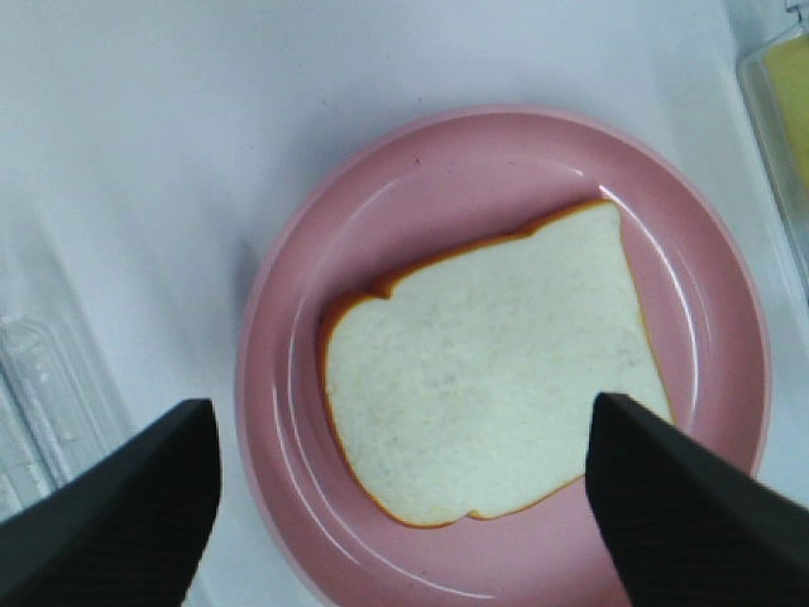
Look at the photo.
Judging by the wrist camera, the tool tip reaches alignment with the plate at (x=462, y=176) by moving up.
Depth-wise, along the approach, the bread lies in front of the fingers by 105mm.
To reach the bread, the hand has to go right.
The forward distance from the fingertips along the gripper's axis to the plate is 150mm.
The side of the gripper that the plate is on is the right.
